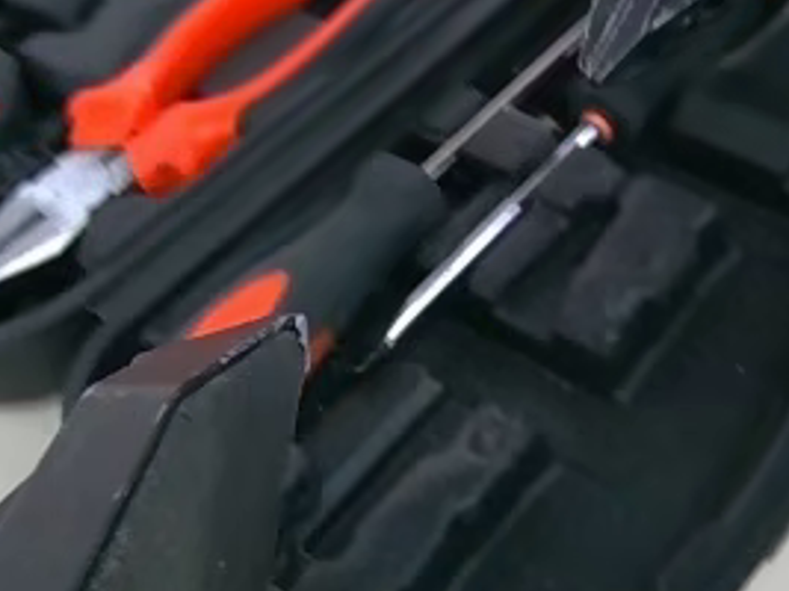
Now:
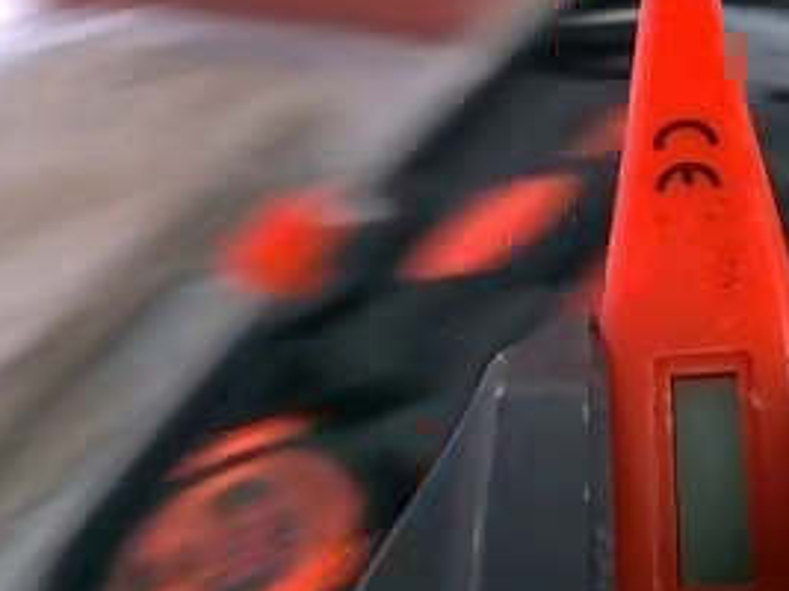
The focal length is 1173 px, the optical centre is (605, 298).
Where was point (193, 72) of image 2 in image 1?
out of view
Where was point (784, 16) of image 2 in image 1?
out of view
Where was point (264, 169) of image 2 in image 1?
out of view
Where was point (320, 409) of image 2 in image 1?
out of view
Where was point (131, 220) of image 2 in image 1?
out of view
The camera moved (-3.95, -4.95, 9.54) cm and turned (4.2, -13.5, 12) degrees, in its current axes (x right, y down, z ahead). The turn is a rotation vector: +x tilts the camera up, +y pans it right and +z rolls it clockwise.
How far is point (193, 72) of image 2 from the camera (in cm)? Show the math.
In image 1: out of view, so can't triangulate
Estimated depth ≈ 40.9 cm
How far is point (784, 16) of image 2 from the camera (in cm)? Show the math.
In image 1: out of view, so can't triangulate
Estimated depth ≈ 32.3 cm
